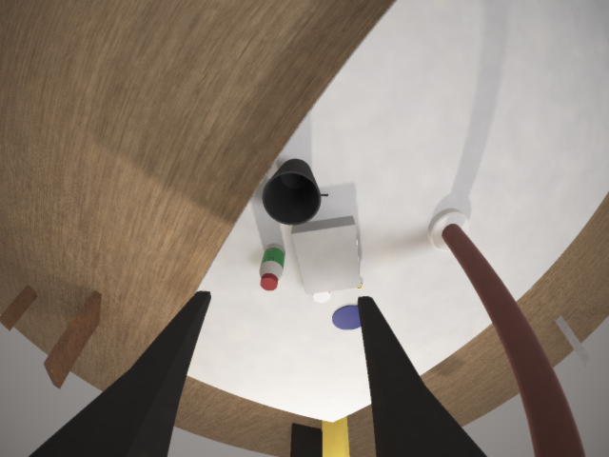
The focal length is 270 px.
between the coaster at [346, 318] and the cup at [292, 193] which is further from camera The coaster
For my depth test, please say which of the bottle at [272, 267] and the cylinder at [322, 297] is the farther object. The cylinder
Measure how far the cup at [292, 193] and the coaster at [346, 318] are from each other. 0.348 m
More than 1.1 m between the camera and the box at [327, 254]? No
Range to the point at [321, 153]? 0.444 m
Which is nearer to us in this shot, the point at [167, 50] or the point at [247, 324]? The point at [247, 324]
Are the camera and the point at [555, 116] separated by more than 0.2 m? Yes
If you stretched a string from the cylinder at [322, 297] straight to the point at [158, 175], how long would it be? 1.109 m
